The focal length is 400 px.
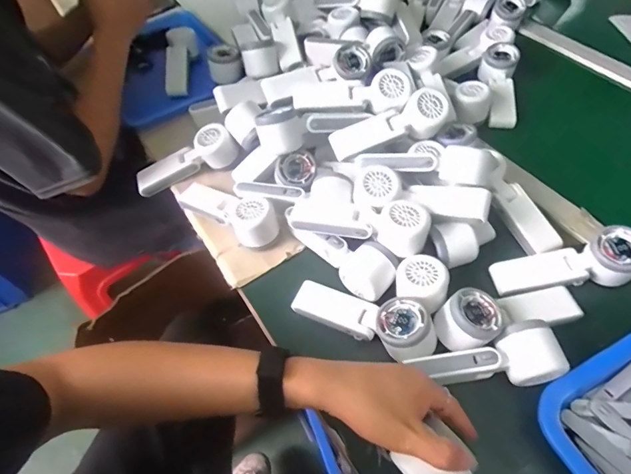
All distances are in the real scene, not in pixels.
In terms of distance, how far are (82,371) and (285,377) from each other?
0.577 ft

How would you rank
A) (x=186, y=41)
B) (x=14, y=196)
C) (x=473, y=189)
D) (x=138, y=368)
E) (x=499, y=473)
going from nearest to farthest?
(x=138, y=368) < (x=499, y=473) < (x=473, y=189) < (x=14, y=196) < (x=186, y=41)

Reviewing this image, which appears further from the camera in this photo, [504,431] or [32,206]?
[32,206]

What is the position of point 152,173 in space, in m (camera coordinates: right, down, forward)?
(-0.266, -0.103, 0.645)

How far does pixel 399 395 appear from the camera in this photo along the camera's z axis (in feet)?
1.08

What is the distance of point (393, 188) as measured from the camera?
0.50 metres

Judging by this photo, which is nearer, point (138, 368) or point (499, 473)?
point (138, 368)

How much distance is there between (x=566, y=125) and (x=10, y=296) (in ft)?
6.05

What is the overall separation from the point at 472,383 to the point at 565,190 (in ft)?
2.02

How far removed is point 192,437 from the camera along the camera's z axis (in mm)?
677

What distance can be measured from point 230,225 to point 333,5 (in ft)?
1.63

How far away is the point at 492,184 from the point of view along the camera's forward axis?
523 millimetres

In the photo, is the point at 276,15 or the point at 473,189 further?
the point at 276,15

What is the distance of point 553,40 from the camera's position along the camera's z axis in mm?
812

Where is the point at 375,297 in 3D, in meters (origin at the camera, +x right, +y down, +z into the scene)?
(0.071, 0.071, 0.469)

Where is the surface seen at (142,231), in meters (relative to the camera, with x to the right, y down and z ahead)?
(-0.375, -0.012, 0.861)

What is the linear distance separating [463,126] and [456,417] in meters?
0.41

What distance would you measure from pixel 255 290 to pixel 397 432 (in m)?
0.27

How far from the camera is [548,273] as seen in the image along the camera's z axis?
473 mm

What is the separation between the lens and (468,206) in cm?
47.4

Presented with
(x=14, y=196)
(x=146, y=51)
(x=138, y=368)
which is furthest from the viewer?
(x=146, y=51)

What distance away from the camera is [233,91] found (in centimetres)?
64.2

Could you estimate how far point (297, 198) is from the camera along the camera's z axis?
21.50 inches
